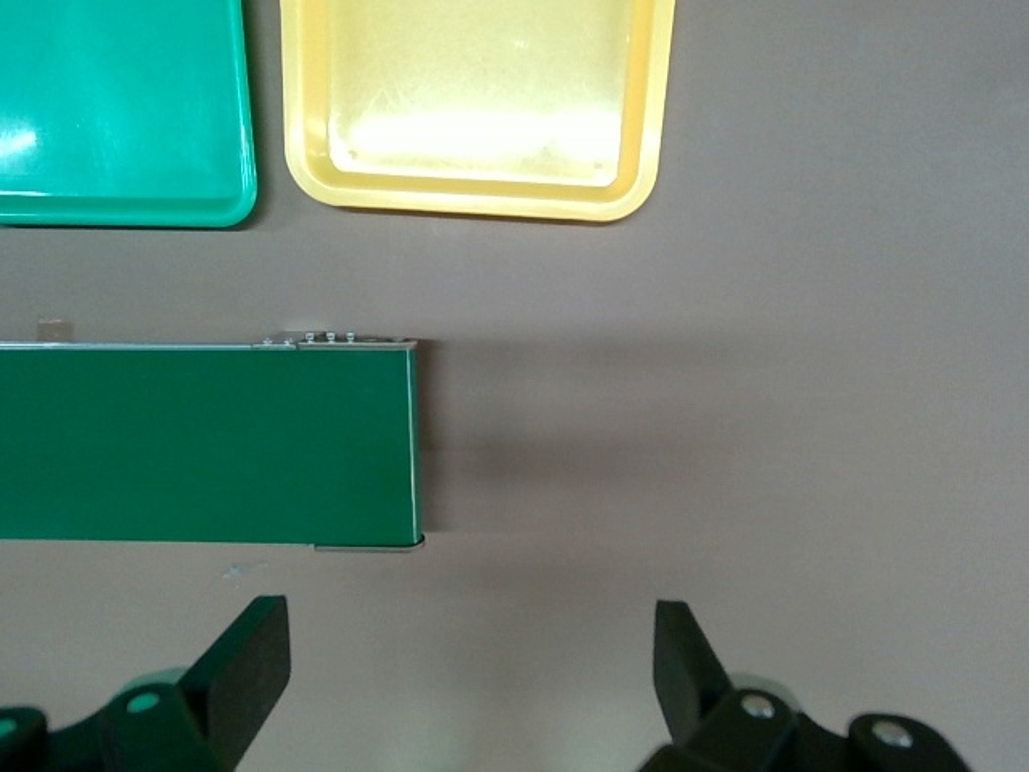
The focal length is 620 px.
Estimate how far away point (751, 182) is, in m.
0.464
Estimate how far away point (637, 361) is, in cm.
50.0
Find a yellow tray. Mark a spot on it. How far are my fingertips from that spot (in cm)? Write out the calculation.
Where the fingertips would meet: at (477, 615), depth ≈ 16.4 cm
Yellow tray: at (516, 108), depth ≈ 45.6 cm
Ahead = object depth - fingertip depth = 45.6 - 16.4 = 29.2 cm
Right of the fingertips ≈ 1.0 cm
Down from the fingertips ≈ -26.6 cm
Total distance = √(ahead² + right² + down²) = √(29.2² + 1.0² + (-26.6)²) = 39.5 cm
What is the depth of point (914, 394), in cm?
50.0
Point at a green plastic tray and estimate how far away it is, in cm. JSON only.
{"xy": [126, 103], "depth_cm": 46.0}
